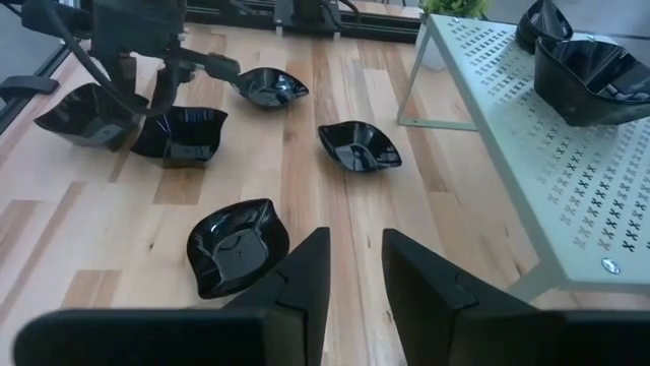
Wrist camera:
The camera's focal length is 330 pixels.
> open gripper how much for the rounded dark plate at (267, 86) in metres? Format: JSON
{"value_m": 0.079}
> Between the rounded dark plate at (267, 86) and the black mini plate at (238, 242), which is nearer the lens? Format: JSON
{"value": "black mini plate"}
